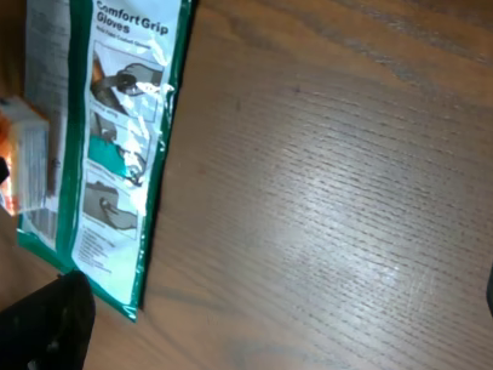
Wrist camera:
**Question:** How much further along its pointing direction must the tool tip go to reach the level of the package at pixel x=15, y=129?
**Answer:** In the pointing direction, the distance still to close between the jaws and the package at pixel x=15, y=129 is 17.0 centimeters.

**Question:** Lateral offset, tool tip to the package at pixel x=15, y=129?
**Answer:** To line the gripper up with the package at pixel x=15, y=129, it needs to move 17.7 centimeters to the left.

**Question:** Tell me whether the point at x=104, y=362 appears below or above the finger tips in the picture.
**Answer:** The point at x=104, y=362 appears below the finger tips in the picture.

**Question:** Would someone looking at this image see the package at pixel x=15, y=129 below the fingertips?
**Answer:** No.

